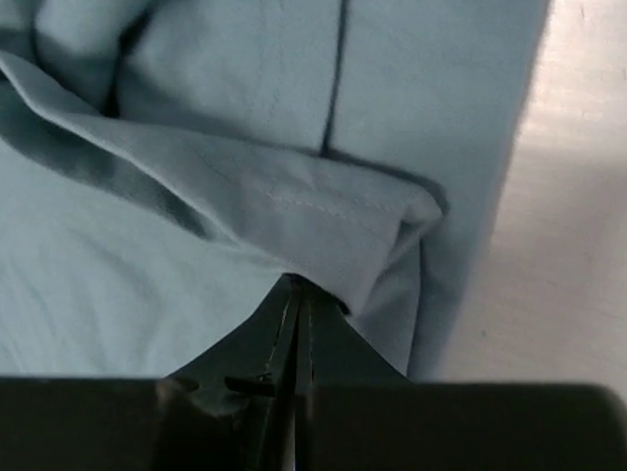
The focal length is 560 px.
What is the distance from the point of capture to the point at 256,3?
0.477 ft

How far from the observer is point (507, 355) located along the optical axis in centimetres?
15.8

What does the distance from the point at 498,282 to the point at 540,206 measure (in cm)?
2.5

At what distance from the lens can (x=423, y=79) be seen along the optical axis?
13.6 centimetres

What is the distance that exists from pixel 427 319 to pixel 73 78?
127 mm

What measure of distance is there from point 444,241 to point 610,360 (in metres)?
0.05

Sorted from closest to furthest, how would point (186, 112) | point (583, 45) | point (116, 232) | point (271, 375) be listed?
point (271, 375) → point (583, 45) → point (186, 112) → point (116, 232)

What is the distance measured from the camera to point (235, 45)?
0.15m

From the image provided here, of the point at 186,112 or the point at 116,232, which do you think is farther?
the point at 116,232

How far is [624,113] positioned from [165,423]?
0.12 m

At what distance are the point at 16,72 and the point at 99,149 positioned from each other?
2.9 centimetres

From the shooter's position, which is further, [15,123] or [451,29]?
[15,123]

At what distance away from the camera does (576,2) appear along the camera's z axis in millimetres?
115

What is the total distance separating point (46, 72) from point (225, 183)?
70mm

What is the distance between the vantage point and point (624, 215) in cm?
12.7

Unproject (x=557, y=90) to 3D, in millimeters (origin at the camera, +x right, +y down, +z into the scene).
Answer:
(55, -33, 124)

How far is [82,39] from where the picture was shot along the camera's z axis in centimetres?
15.6

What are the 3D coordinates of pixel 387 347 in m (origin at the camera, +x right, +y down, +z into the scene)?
(0.021, 0.032, 0.161)

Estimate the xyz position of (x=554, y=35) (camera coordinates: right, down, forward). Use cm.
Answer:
(5.3, -4.4, 12.0)

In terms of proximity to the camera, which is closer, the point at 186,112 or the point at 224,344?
the point at 224,344

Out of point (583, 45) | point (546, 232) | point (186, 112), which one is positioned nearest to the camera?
point (583, 45)

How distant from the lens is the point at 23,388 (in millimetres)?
34

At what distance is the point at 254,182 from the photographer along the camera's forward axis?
0.491 feet
